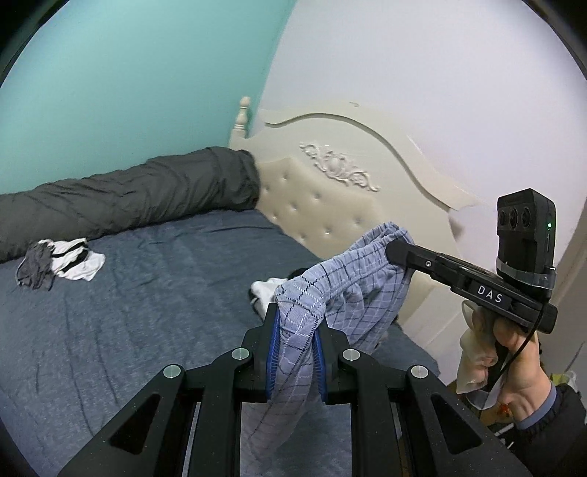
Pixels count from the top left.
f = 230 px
**Question:** Where along the depth axis is the point at x=213, y=369, counting from the camera? Answer in a sentence.
**Answer:** The range from the camera to the point at x=213, y=369 is 6.8 cm.

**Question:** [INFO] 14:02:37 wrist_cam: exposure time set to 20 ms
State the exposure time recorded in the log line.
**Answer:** The exposure time recorded is 20 ms.

**Question:** Depth of the point at x=136, y=146 from the viewer? Answer in a sentence.
**Answer:** The camera sees the point at x=136, y=146 at a depth of 78.7 cm.

**Question:** What's the as-the-crow-flies distance from the point at x=462, y=225 to the bed at x=128, y=330? Answer in a sentence.
**Answer:** As the crow flies, the point at x=462, y=225 to the bed at x=128, y=330 is 102.2 cm.

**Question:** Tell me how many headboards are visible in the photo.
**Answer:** There is one headboard.

**Question:** Is the bed at x=128, y=330 or the point at x=400, y=112 the nearer one? Answer in a sentence.
**Answer:** Measured from the camera, the closer of the bed at x=128, y=330 and the point at x=400, y=112 is the bed at x=128, y=330.

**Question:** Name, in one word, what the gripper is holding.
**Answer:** Fabric

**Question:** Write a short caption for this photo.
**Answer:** A gripper holds up a piece of fabric in front of a bed in a room with teal and white walls.

